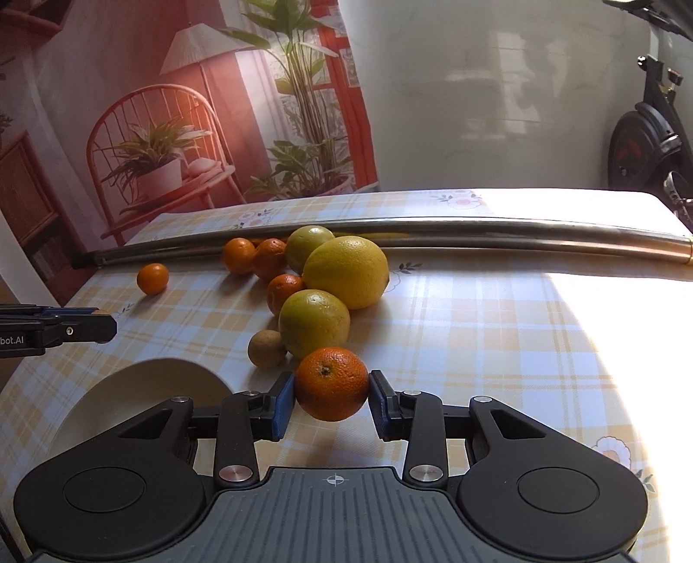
depth of point (537,460)
A) 5 centimeters B) 9 centimeters C) 16 centimeters D) 27 centimeters
Answer: A
What's the distance to point (483,195) from the camera position?
A) 22 centimeters B) 35 centimeters C) 57 centimeters
Answer: B
Assess if point (452,430) is at a larger distance from the camera than point (260,91).
A) No B) Yes
Answer: A
How far apart are point (483,195) and point (187,230) in real space, point to point?
A) 92 centimeters B) 63 centimeters C) 44 centimeters
Answer: C
Tell me the distance from the camera to point (187,230).
A) 48 centimeters B) 69 centimeters
Answer: A
